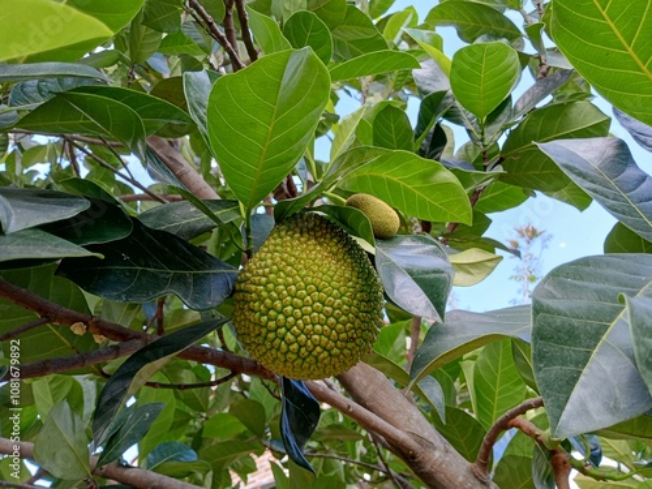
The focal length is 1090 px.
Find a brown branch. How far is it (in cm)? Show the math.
Position in the image: (502, 428)
Opposite edges: (475, 468), (532, 398)
Apparent span = √((532 - 475)² + (468 - 398)²) = 90 px
Real span ≈ 9.2 cm
Distance = focal length · real span / apparent span = 1090 · 9.2 / 90 = 111.4 cm
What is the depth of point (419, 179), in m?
0.983
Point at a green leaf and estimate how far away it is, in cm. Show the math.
Position in the image: (153, 270)
Opposite edges: (61, 262), (235, 277)
Apparent span = √((235 - 61)² + (277 - 262)²) = 175 px
Real span ≈ 15.3 cm
Distance = focal length · real span / apparent span = 1090 · 15.3 / 175 = 95.3 cm
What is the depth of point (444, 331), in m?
0.913
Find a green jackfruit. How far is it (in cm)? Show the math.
Position in the image: (308, 300)
Opposite edges: (303, 378), (314, 214)
Apparent span = √((314 - 303)² + (378 - 214)²) = 164 px
Real span ≈ 14.5 cm
Distance = focal length · real span / apparent span = 1090 · 14.5 / 164 = 96.4 cm
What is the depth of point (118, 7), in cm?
82.7
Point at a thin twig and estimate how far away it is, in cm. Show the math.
Position in the image: (118, 172)
Opposite edges: (64, 137), (166, 202)
Apparent span = √((166 - 64)² + (202 - 137)²) = 121 px
Real span ≈ 15.4 cm
Distance = focal length · real span / apparent span = 1090 · 15.4 / 121 = 138.7 cm
